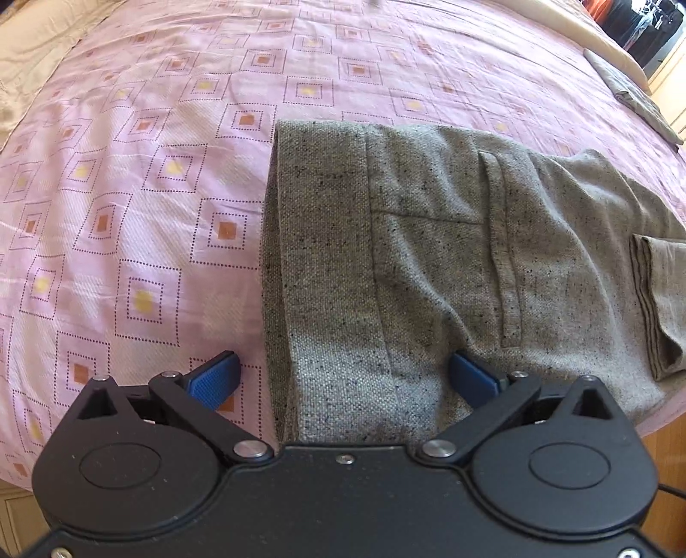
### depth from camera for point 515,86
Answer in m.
roughly 0.280 m

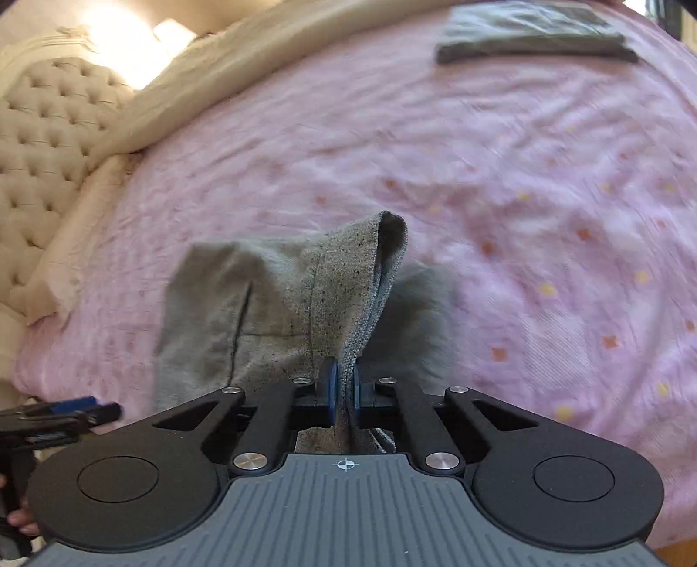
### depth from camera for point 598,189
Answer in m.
roughly 0.216 m

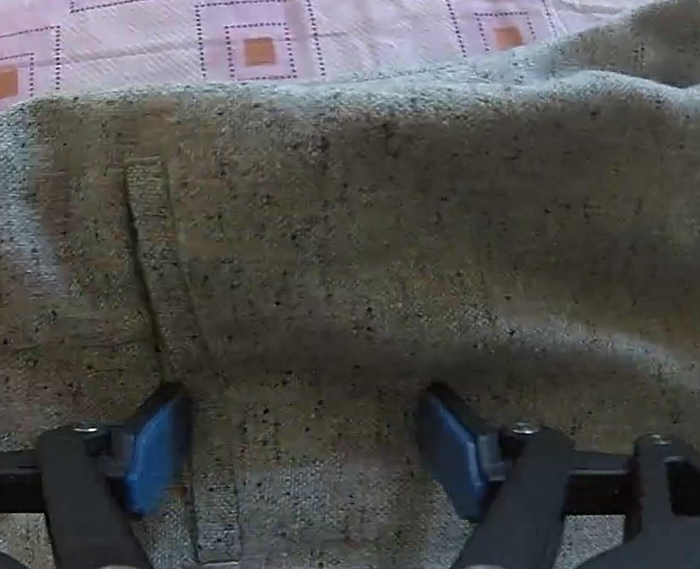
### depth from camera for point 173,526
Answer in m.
roughly 0.140 m

